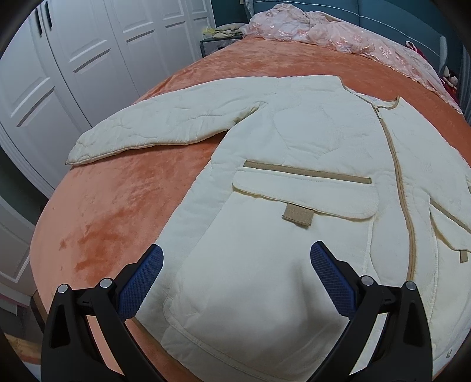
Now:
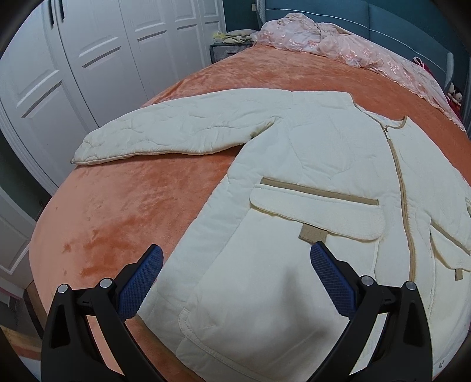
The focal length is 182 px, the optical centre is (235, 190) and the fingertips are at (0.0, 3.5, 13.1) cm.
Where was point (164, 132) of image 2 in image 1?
[151, 126]
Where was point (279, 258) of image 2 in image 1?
[262, 240]
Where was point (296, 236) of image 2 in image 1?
[280, 217]
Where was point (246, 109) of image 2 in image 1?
[230, 97]
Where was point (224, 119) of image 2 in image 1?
[209, 108]
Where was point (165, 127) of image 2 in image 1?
[152, 121]
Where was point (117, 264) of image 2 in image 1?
[107, 255]
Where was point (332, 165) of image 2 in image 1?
[319, 145]
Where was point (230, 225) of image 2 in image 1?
[212, 208]
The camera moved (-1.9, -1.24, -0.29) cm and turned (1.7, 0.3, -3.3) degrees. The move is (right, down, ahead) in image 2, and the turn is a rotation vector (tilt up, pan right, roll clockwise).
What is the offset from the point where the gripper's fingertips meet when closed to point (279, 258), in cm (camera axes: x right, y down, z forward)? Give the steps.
Match in image 1: (262, 240)
Lens distortion: too large to triangulate
Depth ≈ 14.7 cm
Right of the camera ≈ 3.8 cm
Down from the camera ≈ 5.9 cm
Offset = (right, down, depth) − fingertips = (3.8, 5.9, 14.7) − (0.0, 3.5, 13.1) = (3.8, 2.4, 1.6) cm
Between the fingers? no
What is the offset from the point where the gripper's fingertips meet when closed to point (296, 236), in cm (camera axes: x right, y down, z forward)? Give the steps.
Match in image 1: (280, 217)
Lens distortion: too large to triangulate
Depth ≈ 15.8 cm
Right of the camera ≈ 5.7 cm
Down from the camera ≈ 4.3 cm
Offset = (right, down, depth) − fingertips = (5.7, 4.3, 15.8) − (0.0, 3.5, 13.1) = (5.7, 0.8, 2.7) cm
Between the fingers? no
